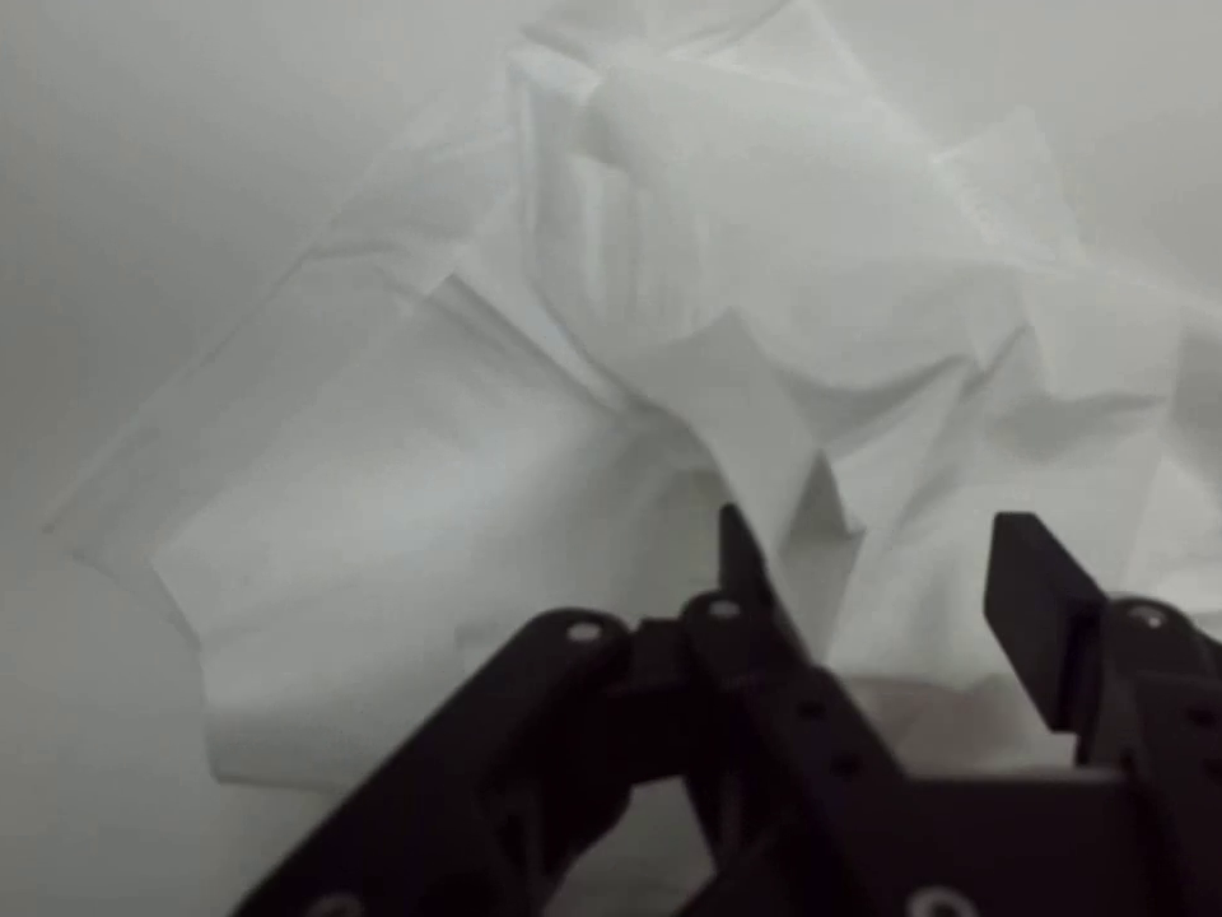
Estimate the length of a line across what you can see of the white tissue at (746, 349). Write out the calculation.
Real size ~ 25.9 cm
Endpoints: (115, 447), (1166, 284)
Size in pixels = sqrt((1166 - 115)**2 + (447 - 284)**2) = 1064 px
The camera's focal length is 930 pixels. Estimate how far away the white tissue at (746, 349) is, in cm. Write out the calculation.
Distance from the camera = focal length * real size / size in pixels = 930 * 25.9 / 1064 = 22.6 cm
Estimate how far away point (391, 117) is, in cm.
20.5
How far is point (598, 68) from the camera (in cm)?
20.3
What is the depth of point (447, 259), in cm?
21.4
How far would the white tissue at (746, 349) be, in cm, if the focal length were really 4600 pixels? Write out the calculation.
Distance from the camera = focal length * real size / size in pixels = 4600 * 25.9 / 1064 = 112.0 cm
